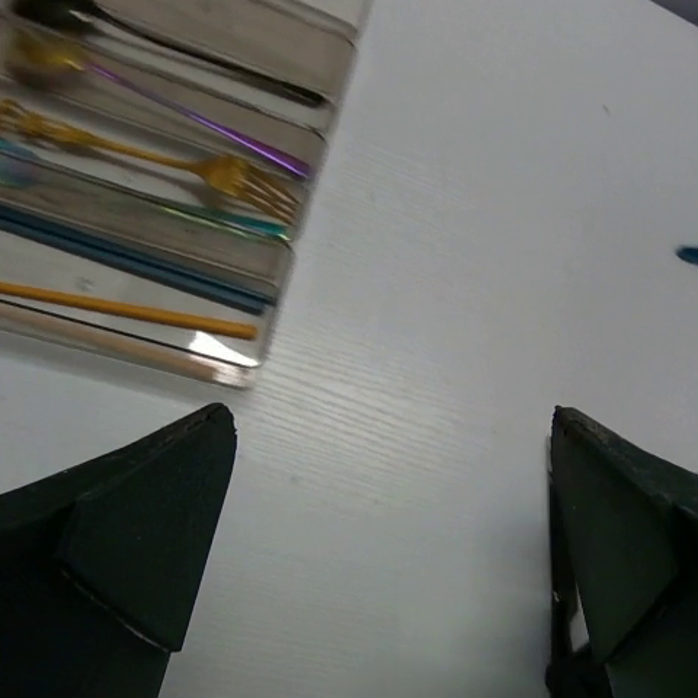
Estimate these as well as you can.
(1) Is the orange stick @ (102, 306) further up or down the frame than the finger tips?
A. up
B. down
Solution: A. up
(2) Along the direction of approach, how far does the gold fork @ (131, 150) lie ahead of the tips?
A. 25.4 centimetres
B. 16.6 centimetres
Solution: A. 25.4 centimetres
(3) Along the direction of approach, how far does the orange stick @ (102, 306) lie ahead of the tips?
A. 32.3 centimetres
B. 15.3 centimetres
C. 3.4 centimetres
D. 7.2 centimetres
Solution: B. 15.3 centimetres
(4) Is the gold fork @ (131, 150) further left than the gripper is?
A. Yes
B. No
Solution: A. Yes
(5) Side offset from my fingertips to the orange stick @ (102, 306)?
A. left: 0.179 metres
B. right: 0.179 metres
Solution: A. left: 0.179 metres
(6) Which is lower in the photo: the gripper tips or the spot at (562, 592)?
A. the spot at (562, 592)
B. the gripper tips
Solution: A. the spot at (562, 592)
